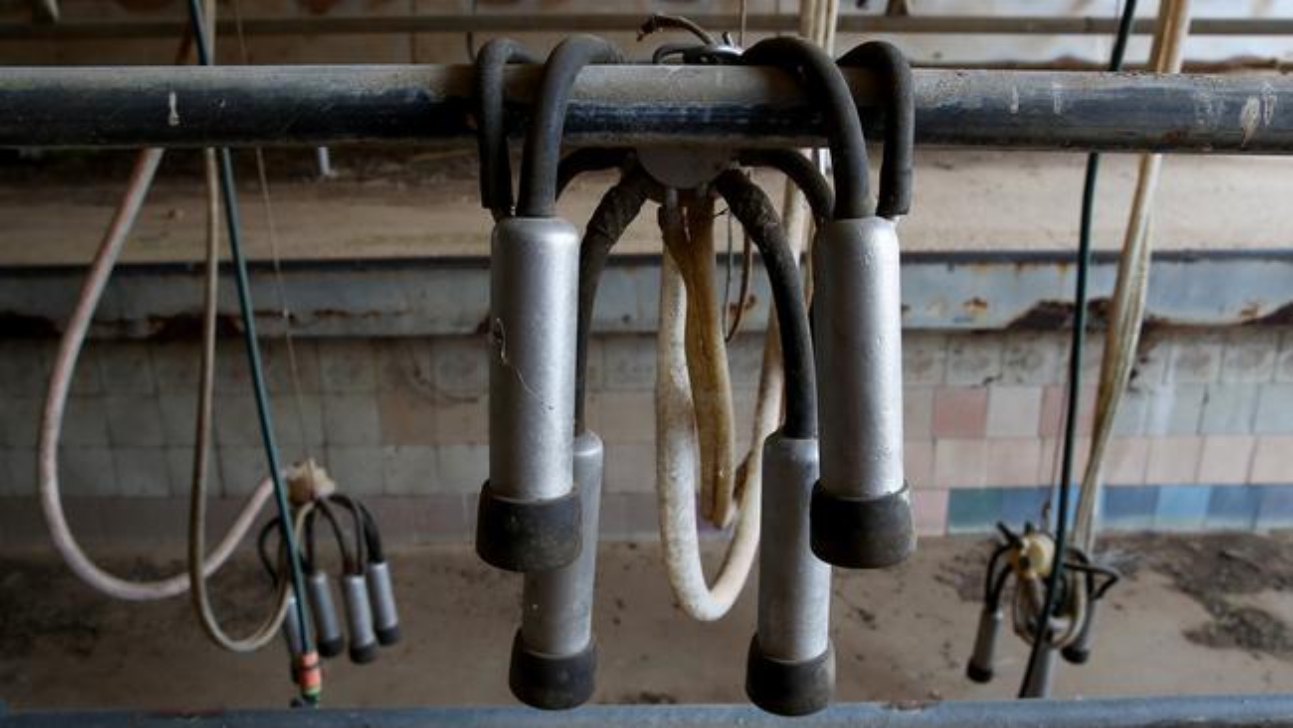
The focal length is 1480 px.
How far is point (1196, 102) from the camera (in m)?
0.862
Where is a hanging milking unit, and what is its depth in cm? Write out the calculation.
Position in the image: (561, 329)
Edges: (705, 36), (752, 699)
Size in the image = √((752 − 705)² + (699 − 36)²) = 665 px
Actual size ≈ 36.3 cm
Distance from the camera = focal length × actual size / size in the image = 1480 × 36.3 / 665 = 80.8 cm
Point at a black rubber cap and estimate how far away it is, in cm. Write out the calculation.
Position in the image: (528, 532)
Edges: (476, 530), (579, 532)
Size in the image = √((579 − 476)² + (532 − 530)²) = 103 px
Actual size ≈ 5.6 cm
Distance from the camera = focal length × actual size / size in the image = 1480 × 5.6 / 103 = 80.5 cm
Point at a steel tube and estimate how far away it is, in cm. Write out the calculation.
Position in the image: (573, 579)
Edges: (550, 653), (599, 438)
Size in the image = √((599 − 550)² + (653 − 438)²) = 221 px
Actual size ≈ 13.8 cm
Distance from the camera = focal length × actual size / size in the image = 1480 × 13.8 / 221 = 92.4 cm
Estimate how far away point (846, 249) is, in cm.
77.3
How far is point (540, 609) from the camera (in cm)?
92.4
